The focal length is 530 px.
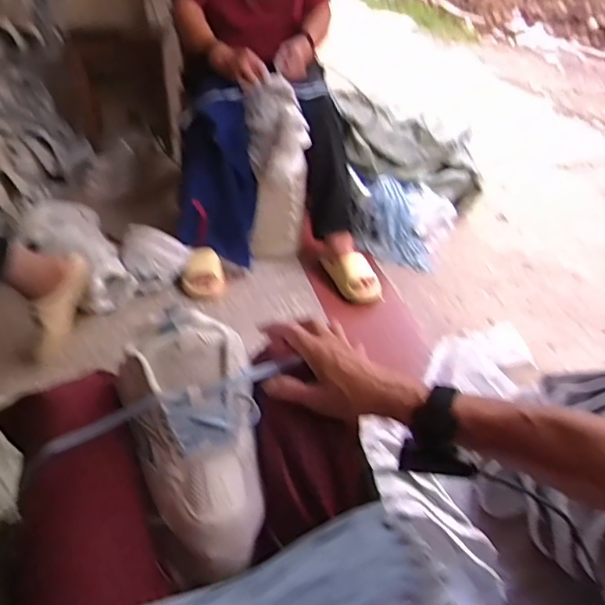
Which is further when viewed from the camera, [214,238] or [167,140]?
[167,140]

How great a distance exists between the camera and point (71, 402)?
0.50m

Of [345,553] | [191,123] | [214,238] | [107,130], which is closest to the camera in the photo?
[345,553]

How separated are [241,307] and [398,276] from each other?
0.44m

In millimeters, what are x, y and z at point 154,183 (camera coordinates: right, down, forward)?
(-507, -408, 1812)

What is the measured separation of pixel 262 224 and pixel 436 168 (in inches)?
25.16

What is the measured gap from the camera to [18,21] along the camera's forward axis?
1572mm

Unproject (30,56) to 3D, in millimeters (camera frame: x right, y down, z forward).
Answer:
(-860, -776, 1670)

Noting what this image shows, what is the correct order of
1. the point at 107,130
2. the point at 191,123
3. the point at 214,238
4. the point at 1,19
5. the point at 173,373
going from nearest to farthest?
the point at 173,373 < the point at 191,123 < the point at 214,238 < the point at 1,19 < the point at 107,130

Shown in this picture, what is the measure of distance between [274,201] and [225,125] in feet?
0.72

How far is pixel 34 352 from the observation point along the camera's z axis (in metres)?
1.18

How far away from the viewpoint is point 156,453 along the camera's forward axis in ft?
1.61

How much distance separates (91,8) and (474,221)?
5.018 feet

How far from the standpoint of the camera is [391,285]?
55.43 inches

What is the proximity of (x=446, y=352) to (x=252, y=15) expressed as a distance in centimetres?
101.2

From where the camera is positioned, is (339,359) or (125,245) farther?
(125,245)

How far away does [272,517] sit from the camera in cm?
49.0

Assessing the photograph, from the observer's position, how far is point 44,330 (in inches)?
44.34

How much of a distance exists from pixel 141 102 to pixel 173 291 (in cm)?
95.2

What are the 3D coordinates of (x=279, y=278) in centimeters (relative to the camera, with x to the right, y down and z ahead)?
(-6.3, -6.5, 144.0)

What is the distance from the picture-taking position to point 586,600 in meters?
0.79

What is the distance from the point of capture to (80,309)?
123.3 centimetres

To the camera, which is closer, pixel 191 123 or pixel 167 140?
pixel 191 123
